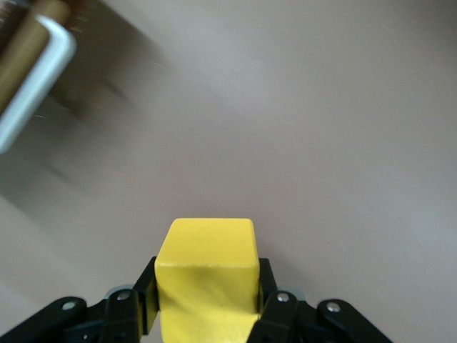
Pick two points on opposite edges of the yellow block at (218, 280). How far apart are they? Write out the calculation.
True size: about 5.0 cm
Opposite edges: (156, 280), (258, 280)
Size in the image = 258 - 156 = 102 px
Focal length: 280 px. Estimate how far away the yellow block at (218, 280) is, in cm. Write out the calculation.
Depth = focal length * true size / size in the image = 280 * 5.0 / 102 = 13.7 cm
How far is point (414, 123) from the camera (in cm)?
41.5
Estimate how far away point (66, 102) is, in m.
0.446
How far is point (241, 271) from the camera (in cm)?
13.4
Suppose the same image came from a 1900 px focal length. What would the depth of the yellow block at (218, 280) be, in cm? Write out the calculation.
Depth = focal length * true size / size in the image = 1900 * 5.0 / 102 = 93.1 cm
